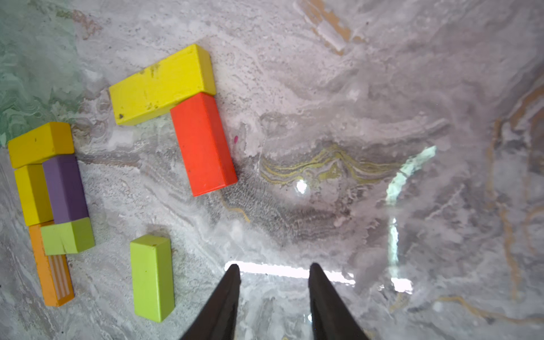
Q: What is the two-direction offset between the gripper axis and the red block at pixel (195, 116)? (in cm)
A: In the gripper's frame, pointing the fingers straight at the red block at pixel (195, 116) calls for a shift of 5.1 centimetres to the left and 5.9 centimetres up.
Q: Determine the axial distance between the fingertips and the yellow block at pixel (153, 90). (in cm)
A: Along the tool axis, the yellow block at pixel (153, 90) sits beyond the tool tip by 8.1 centimetres.
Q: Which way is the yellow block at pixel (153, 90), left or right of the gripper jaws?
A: To center on the yellow block at pixel (153, 90), the arm must translate left.
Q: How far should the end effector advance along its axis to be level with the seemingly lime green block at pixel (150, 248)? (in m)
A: Depth-wise, along the approach, the seemingly lime green block at pixel (150, 248) lies in front of the fingers by 0.044 metres.
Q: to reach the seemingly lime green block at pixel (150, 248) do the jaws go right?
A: No
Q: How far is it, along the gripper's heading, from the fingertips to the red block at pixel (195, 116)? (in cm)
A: The approach depth from the fingertips to the red block at pixel (195, 116) is about 6.3 centimetres.
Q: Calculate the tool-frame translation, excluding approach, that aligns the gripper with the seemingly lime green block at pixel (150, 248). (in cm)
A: The alignment correction needed for the seemingly lime green block at pixel (150, 248) in the gripper's frame is 9.7 centimetres to the left and 3.3 centimetres down.
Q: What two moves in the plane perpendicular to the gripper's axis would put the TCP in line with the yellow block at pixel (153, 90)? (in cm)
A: To center the yellow block at pixel (153, 90) on the tool axis, the gripper moves 8.6 centimetres to the left and 7.2 centimetres up.
